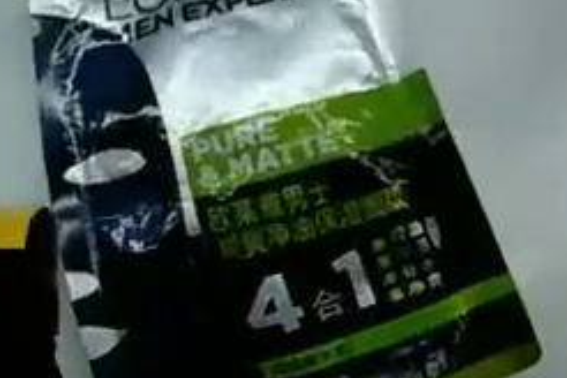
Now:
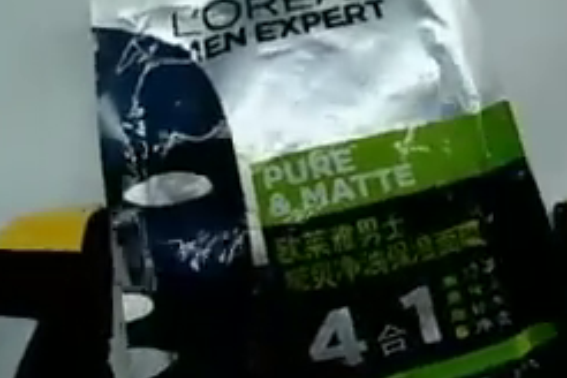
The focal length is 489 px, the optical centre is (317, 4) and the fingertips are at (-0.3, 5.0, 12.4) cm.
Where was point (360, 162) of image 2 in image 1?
[283, 131]
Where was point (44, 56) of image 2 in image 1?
out of view
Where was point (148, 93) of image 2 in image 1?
[83, 75]
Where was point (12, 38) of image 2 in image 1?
out of view
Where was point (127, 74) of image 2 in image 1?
[63, 58]
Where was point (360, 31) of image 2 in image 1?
[280, 8]
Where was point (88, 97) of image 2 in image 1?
[28, 81]
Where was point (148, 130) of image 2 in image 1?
[85, 110]
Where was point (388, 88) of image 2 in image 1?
[308, 62]
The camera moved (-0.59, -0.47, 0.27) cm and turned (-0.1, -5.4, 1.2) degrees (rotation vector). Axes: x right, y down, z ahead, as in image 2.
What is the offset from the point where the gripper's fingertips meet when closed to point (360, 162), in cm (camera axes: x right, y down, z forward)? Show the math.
Same point in image 1: (283, 131)
Lens distortion: too large to triangulate
Depth ≈ 12.6 cm
Right of the camera = (x - centre x) * depth / focal length = (360 - 317) * 12.6 / 489 = 1.1 cm
Down from the camera = (y - centre y) * depth / focal length = (162 - 4) * 12.6 / 489 = 4.1 cm
From the fingertips = (right, down, depth) - fingertips = (1.1, 4.1, 12.6) - (-0.3, 5.0, 12.4) = (1.4, -0.9, 0.2) cm
Between the fingers? yes
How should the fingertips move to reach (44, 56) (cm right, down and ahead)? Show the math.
Same point in image 1: out of view, so can't triangulate
Depth ≈ 14.5 cm
Right of the camera ≈ -9.2 cm
Down from the camera ≈ 1.7 cm
From the fingertips = (right, down, depth) - fingertips = (-9.2, 1.7, 14.5) - (-0.3, 5.0, 12.4) = (-8.9, -3.3, 2.1) cm
Between the fingers? no
